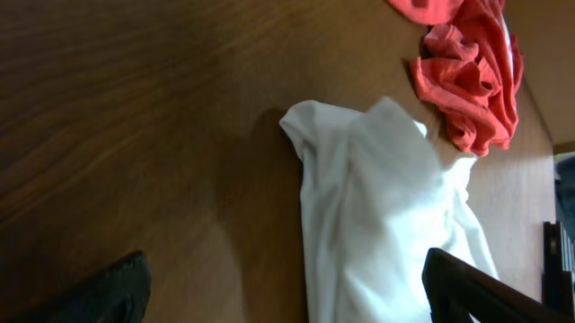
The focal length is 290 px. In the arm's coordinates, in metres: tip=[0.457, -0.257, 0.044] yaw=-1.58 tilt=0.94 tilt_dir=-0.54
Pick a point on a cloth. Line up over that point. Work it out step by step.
Cloth: pixel (344, 138)
Spot straight below the gripper: (222, 261)
Gap right in the picture ≈ 0.059 m
Gap up in the picture ≈ 0.069 m
Picture right, in the arm's axes = (cos(yaw), sin(yaw)) = (cos(-1.58), sin(-1.58)) = (-0.009, -1.000)
Picture up, in the arm's axes = (-sin(yaw), cos(yaw)) = (1.000, -0.009)
Move = gap right * picture right + gap up * picture up = 0.059 * (-0.009, -1.000) + 0.069 * (1.000, -0.009) = (0.068, -0.060) m
Target = tip + move = (0.457, -0.257) + (0.068, -0.060) = (0.525, -0.317) m
Distance to move = sqrt(0.068^2 + (-0.060)^2) = 0.091 m
Lined up before the move (within 0.02 m)? 0.091 >= 0.02, so no
